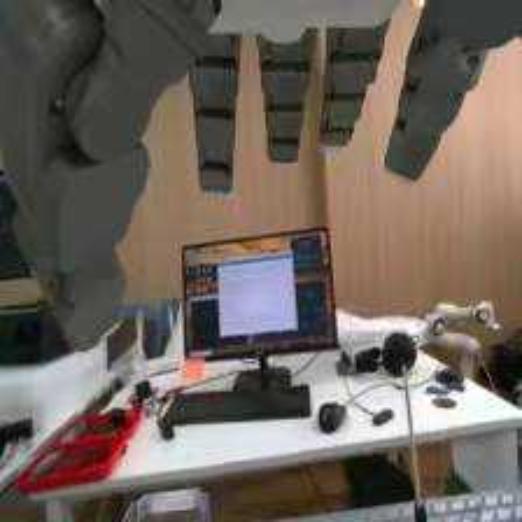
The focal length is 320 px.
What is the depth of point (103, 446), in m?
0.82
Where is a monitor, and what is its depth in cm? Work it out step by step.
Position in the image: (259, 297)
Opposite edges: (184, 308), (331, 296)
Size in pixels = √((331 - 184)² + (308 - 296)²) = 147 px
Real size ≈ 51.2 cm
Distance = focal length · real size / size in pixels = 320 · 51.2 / 147 = 111.5 cm
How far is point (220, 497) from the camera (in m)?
1.75
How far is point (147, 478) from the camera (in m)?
0.72
